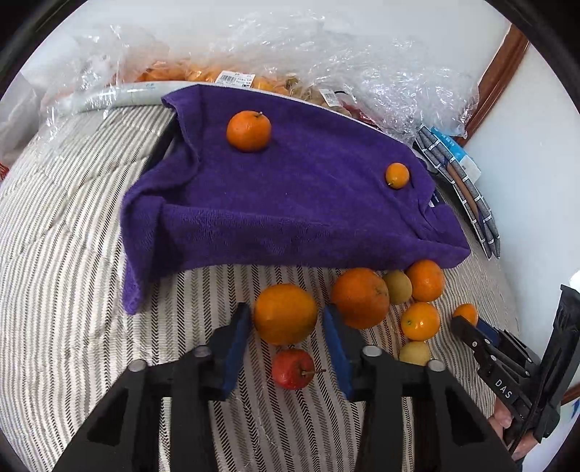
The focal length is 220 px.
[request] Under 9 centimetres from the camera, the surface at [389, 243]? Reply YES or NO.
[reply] NO
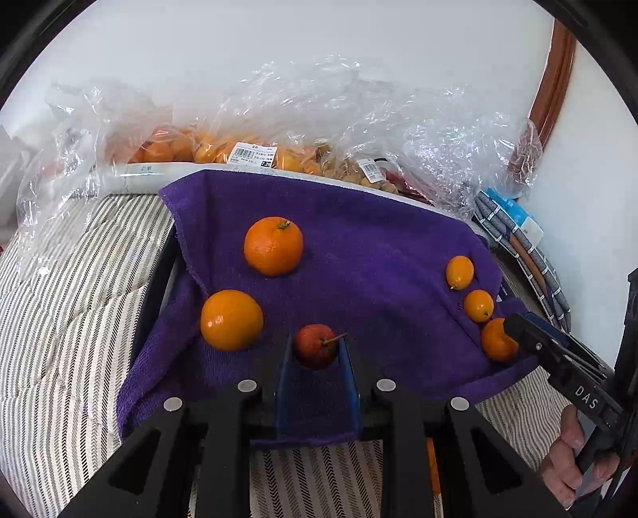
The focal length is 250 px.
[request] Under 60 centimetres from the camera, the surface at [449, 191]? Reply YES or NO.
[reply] YES
